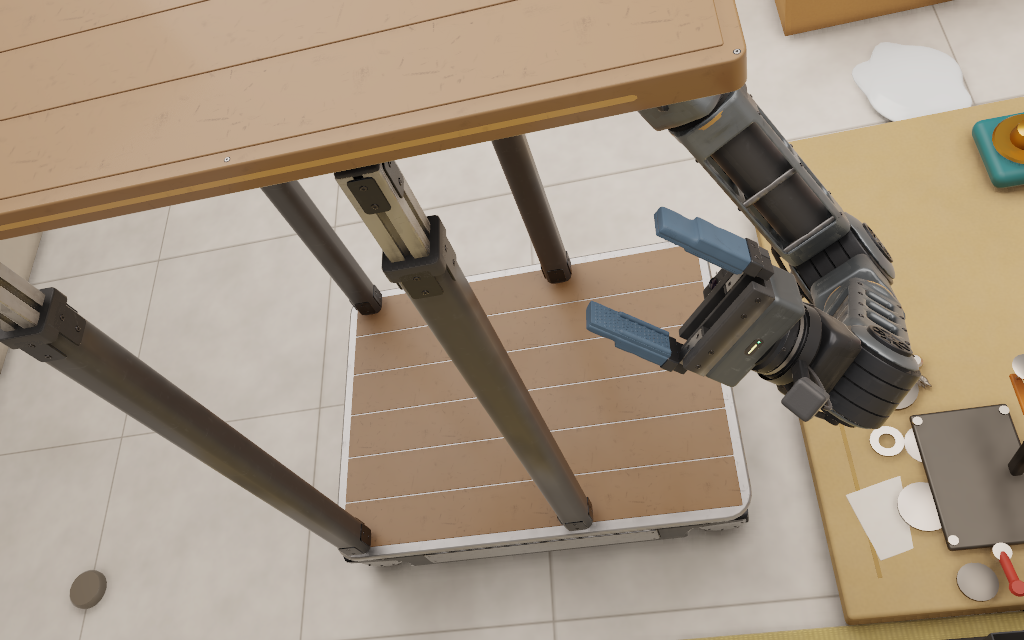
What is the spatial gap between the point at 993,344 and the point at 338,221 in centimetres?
147.5

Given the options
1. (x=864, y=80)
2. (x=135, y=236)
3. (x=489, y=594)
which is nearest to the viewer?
(x=489, y=594)

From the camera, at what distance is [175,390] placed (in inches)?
41.44

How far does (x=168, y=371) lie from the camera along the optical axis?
6.789 feet

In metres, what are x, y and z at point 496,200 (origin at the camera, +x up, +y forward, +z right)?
(0.289, 2.077, -0.037)

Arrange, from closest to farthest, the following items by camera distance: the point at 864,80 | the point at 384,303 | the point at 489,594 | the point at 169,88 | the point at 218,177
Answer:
the point at 218,177 < the point at 169,88 < the point at 489,594 < the point at 384,303 < the point at 864,80

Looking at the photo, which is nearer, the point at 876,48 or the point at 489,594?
the point at 489,594

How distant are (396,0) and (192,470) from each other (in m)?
1.499

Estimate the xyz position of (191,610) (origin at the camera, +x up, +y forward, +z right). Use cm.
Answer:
(-59.0, 174.8, -65.1)

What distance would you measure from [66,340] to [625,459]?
950mm

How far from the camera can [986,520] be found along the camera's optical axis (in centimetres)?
139.8

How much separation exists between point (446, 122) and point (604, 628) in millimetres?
1173

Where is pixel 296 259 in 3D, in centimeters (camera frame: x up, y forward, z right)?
(15.1, 214.4, -53.7)

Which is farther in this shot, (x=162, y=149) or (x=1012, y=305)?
(x=1012, y=305)

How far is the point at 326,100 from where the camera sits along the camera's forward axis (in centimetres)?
64.4

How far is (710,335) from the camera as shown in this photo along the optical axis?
0.677m

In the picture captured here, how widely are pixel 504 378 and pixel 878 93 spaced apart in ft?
4.531

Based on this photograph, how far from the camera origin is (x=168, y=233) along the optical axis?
2303mm

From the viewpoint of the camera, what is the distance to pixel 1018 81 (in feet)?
6.157

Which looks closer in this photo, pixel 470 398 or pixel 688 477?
pixel 688 477

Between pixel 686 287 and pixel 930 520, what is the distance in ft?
1.917

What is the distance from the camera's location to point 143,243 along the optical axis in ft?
7.571

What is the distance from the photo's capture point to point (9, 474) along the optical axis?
203.6cm
